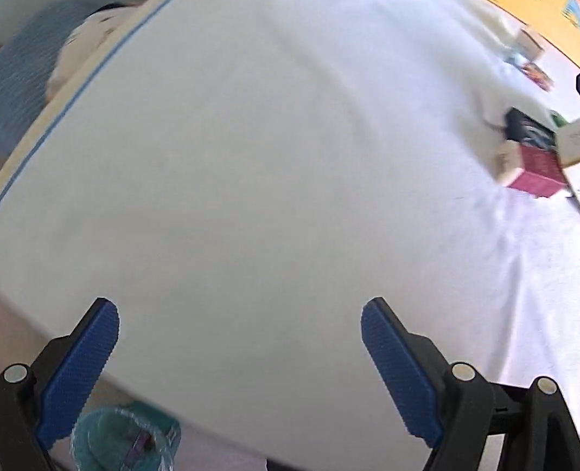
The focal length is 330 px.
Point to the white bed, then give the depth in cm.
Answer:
[265,124], 23.7 cm

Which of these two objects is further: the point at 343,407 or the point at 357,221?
the point at 357,221

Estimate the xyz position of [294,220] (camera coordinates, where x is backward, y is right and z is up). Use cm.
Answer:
(-21.7, 0.3, 1.0)

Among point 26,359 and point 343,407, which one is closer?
point 343,407

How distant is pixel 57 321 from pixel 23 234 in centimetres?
7.3

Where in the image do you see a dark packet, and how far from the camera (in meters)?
(520, 124), 0.256 meters

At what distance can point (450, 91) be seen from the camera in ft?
0.911

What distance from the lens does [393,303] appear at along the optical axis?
20.9 centimetres

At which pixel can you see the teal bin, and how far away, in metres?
(125, 450), 0.649 metres

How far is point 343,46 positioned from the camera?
0.905 ft

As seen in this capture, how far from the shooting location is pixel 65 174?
20.5 centimetres

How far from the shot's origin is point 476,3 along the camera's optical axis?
1.185 ft

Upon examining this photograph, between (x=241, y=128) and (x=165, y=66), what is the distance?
95 millimetres

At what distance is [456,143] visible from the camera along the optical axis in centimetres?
25.7

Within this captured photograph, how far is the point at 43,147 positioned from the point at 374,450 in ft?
1.084

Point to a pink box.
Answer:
(536,168)

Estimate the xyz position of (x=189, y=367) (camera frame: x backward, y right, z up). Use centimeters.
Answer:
(-18.1, -5.7, -7.9)

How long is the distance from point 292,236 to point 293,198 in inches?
1.05

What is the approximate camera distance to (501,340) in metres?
0.211

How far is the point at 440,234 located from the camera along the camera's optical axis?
22.9 centimetres

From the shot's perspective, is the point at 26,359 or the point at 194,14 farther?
the point at 26,359

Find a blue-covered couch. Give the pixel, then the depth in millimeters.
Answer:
(22, 65), 557 millimeters
